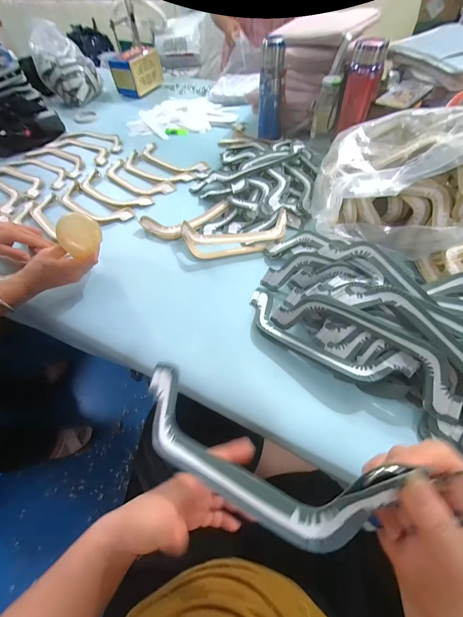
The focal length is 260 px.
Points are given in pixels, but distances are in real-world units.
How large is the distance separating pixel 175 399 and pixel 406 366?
30.8 centimetres

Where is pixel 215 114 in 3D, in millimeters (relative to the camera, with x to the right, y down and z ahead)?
(-54, -657, 877)

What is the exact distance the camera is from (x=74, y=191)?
2.350ft

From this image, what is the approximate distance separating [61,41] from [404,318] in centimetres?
150.4

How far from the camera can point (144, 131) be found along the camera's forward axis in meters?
0.907

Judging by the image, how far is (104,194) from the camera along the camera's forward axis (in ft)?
2.316

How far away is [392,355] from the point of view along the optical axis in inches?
14.14

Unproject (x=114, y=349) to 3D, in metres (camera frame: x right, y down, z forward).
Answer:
(-0.202, 0.071, 0.448)

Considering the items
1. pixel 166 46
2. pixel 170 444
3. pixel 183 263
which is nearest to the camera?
pixel 170 444

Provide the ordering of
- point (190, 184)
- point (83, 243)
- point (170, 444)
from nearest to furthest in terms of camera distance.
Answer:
1. point (170, 444)
2. point (83, 243)
3. point (190, 184)

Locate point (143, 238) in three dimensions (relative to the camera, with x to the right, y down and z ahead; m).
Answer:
(-0.201, -0.161, 0.593)

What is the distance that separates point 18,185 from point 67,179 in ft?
0.414

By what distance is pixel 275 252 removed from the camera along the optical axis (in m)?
0.517

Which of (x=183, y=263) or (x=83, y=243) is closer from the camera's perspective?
(x=83, y=243)

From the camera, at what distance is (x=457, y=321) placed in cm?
34.5

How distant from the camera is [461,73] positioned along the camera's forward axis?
60.5cm

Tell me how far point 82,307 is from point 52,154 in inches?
26.06

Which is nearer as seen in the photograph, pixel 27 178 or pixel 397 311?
pixel 397 311

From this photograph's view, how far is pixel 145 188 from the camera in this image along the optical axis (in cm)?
71.7

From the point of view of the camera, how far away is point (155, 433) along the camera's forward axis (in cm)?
27.6

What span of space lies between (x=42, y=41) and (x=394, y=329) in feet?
5.050

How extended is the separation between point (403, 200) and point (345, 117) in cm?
31.4
